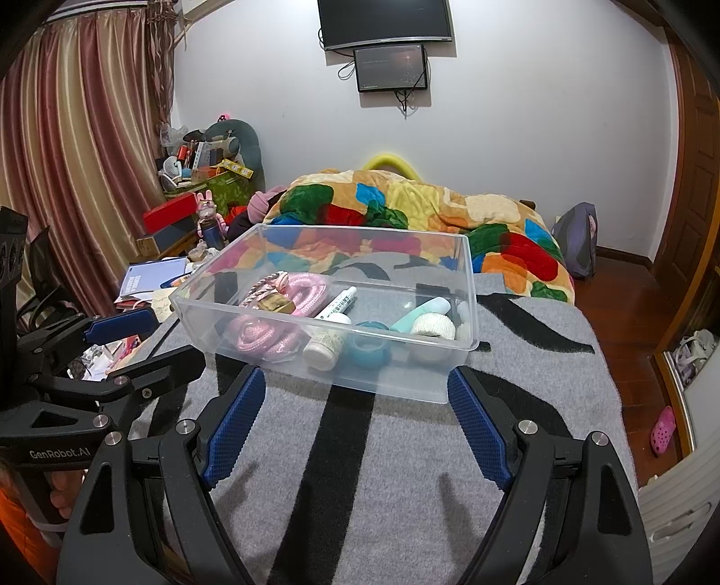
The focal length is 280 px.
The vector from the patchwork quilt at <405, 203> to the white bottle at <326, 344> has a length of 28.7 in.
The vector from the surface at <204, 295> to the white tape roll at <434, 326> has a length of 8.7 in.
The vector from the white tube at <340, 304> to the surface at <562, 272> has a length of 21.6 in.
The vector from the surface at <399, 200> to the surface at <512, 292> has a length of 18.6 in.
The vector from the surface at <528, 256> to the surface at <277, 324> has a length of 23.8 in.
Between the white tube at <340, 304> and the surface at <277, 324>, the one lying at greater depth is the white tube at <340, 304>.
